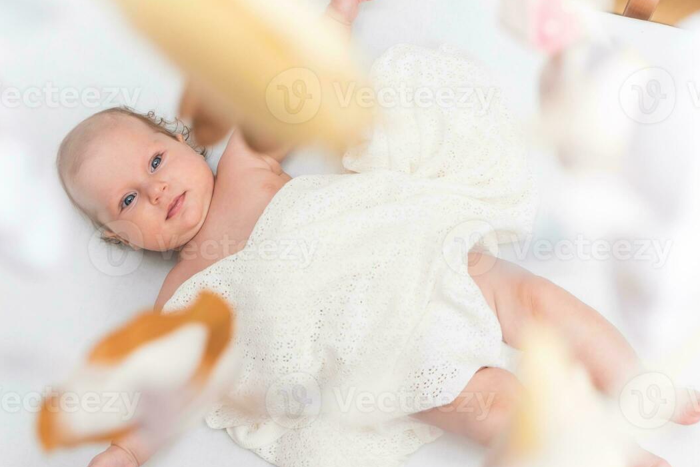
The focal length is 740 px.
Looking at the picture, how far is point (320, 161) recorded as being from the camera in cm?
101

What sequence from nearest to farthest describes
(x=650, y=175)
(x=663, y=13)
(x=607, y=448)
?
(x=607, y=448), (x=650, y=175), (x=663, y=13)

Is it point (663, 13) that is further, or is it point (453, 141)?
point (663, 13)

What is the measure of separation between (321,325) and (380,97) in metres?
0.32

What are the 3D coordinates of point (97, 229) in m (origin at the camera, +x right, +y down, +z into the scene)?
(-0.33, -0.01, 0.96)

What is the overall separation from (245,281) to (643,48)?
633 mm

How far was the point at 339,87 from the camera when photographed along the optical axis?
101 centimetres

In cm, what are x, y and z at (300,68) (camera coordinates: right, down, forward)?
(-7, -23, 103)

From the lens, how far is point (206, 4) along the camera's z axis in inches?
41.5

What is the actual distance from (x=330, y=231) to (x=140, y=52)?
0.41 meters

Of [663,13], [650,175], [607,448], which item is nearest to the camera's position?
[607,448]

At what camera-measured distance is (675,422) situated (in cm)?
83

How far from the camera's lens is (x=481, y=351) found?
0.82 m

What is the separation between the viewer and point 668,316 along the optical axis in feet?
2.95

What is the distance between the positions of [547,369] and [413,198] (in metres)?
0.25

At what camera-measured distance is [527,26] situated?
105 centimetres

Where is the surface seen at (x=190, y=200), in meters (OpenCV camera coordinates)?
(-0.20, -0.04, 0.93)

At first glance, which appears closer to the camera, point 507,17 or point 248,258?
point 248,258

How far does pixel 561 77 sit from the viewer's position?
1031 mm

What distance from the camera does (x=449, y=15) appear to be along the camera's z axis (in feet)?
3.52

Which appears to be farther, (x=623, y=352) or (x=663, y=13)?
(x=663, y=13)

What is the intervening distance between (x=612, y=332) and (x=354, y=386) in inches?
11.8

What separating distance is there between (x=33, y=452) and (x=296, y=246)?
15.6 inches
